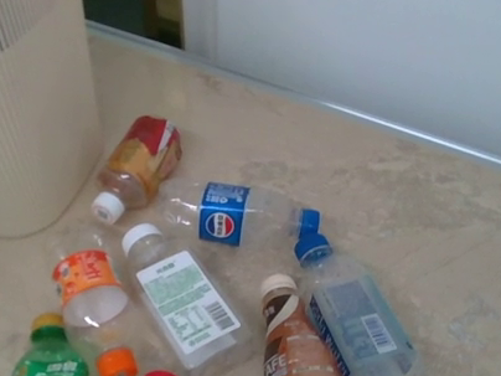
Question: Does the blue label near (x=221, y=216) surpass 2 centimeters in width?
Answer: Yes

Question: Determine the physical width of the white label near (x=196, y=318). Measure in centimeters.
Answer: 5.4 centimeters

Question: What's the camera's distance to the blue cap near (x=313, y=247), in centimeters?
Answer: 44.6 centimeters

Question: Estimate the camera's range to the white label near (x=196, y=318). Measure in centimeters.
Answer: 40.4 centimeters

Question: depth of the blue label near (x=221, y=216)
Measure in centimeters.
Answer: 46.2 centimeters

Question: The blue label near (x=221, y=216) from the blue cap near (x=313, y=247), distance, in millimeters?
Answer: 90 millimeters

